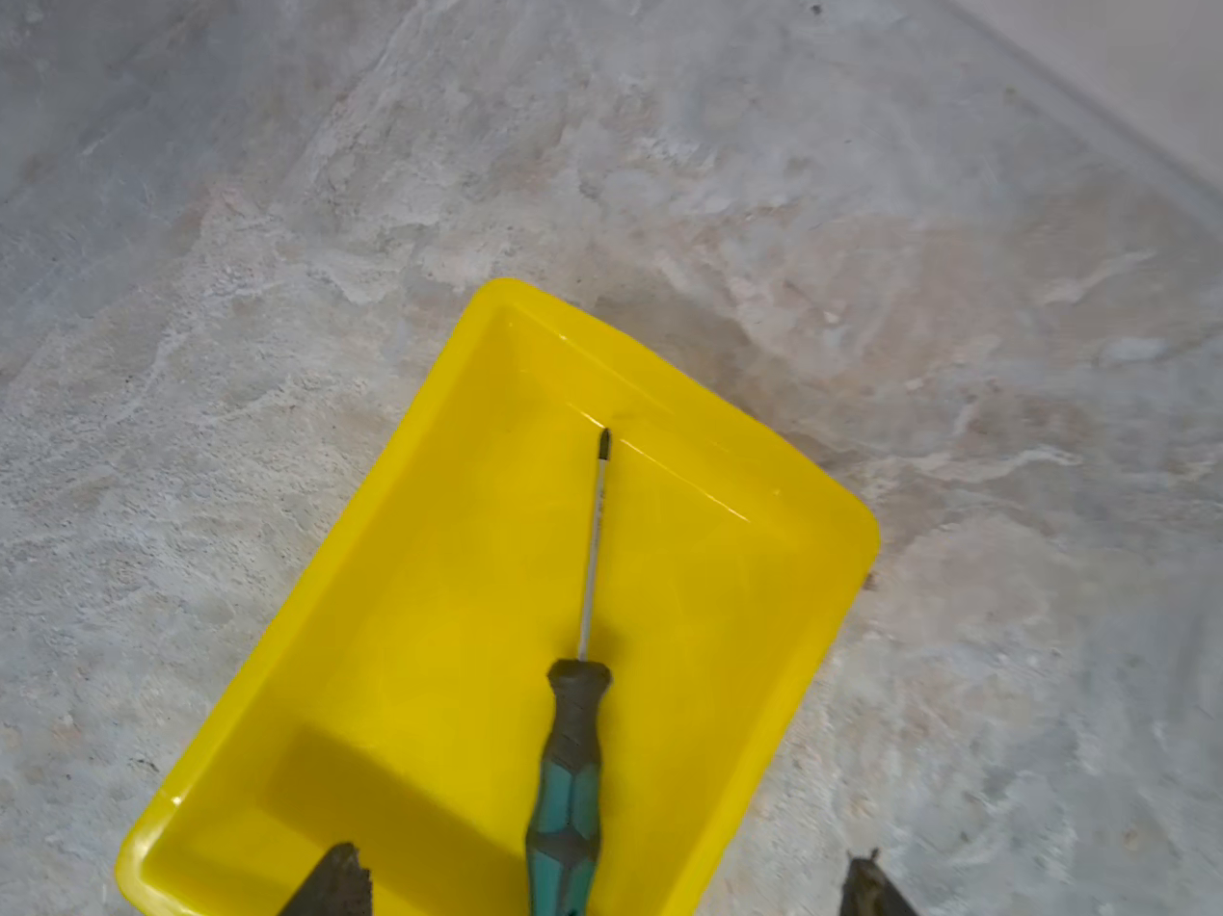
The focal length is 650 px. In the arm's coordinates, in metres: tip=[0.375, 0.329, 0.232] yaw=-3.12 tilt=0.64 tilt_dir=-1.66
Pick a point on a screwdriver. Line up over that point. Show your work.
Screwdriver: at (570, 786)
Spot straight below the gripper: (605, 710)
Error right in the image ≈ -0.015 m
Error up in the image ≈ -0.027 m
Image right, in the arm's axes = (cos(yaw), sin(yaw)) = (cos(-3.12), sin(-3.12)) = (-1.000, -0.022)
Image up, in the arm's axes = (-sin(yaw), cos(yaw)) = (0.022, -1.000)
Move = error right · image right + error up · image up = -0.015 · (-1.000, -0.022) + (-0.027) · (0.022, -1.000) = (0.014, 0.027) m
Target = tip + move = (0.375, 0.329) + (0.014, 0.027) = (0.389, 0.356) m
Distance to move = √(0.014² + 0.027²) = 0.030 m
Lined up before the move (within 0.02 m)? 0.030 ≥ 0.02, so no
